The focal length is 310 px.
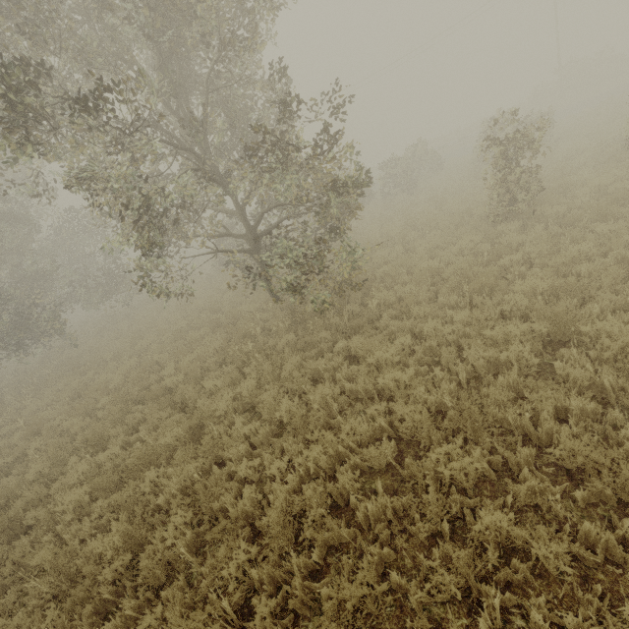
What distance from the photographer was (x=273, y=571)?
373 centimetres

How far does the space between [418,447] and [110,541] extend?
484 cm

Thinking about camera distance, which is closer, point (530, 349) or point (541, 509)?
point (541, 509)

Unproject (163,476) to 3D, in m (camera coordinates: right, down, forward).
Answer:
(-2.92, 3.13, 6.09)

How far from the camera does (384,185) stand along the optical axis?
22.1m

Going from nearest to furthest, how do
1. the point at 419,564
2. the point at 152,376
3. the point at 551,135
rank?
1. the point at 419,564
2. the point at 152,376
3. the point at 551,135

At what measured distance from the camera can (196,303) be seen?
16.3m

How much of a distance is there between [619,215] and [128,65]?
42.3ft

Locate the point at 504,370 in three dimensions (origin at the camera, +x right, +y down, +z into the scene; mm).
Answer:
(3099, 905, 5125)

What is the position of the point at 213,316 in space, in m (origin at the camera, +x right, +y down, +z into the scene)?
(-4.11, 0.10, 12.83)

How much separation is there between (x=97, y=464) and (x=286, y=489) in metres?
5.50

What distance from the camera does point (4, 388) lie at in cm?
1598

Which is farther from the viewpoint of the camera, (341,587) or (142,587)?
(142,587)

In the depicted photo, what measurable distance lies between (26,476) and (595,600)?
415 inches

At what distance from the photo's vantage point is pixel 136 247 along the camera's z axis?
6.68 metres

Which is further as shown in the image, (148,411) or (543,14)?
(543,14)

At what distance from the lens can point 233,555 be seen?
382 centimetres

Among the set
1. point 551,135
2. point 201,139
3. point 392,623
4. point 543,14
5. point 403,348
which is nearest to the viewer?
point 392,623

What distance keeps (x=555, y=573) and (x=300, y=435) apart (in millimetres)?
3546

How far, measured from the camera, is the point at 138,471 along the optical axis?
646 cm

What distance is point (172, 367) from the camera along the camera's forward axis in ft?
32.9

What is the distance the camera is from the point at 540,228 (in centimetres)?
869

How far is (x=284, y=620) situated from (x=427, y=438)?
8.90 ft
